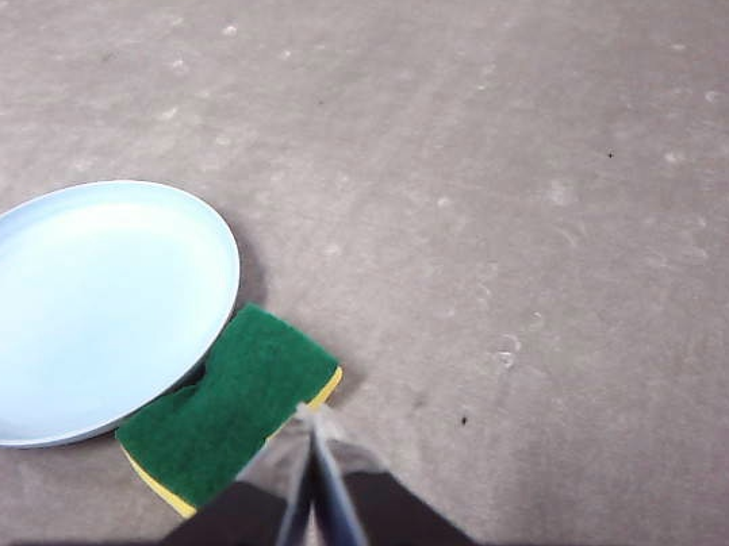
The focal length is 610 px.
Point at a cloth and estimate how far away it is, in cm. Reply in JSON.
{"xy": [230, 404], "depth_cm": 29.4}
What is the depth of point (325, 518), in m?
0.108
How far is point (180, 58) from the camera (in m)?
0.573
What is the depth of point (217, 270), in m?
0.381
